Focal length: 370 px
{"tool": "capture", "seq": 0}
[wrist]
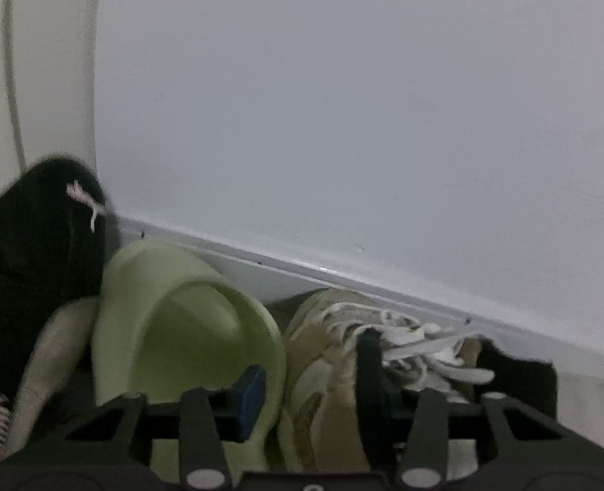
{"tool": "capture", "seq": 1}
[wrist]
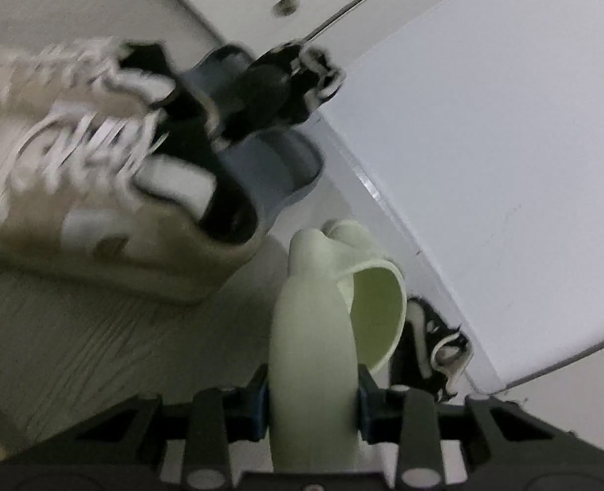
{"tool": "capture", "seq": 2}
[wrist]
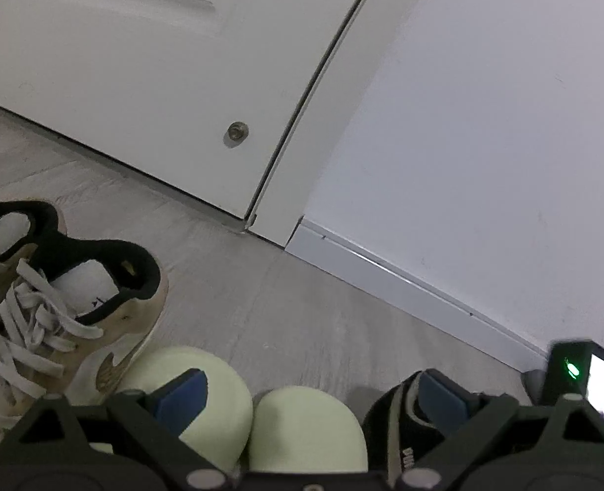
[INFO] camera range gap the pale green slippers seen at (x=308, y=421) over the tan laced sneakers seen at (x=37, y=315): 10.7 centimeters
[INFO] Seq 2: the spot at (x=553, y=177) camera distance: 49.6 centimeters
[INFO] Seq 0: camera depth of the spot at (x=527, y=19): 15.2 centimeters
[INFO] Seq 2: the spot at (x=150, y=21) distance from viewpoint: 48.9 centimeters
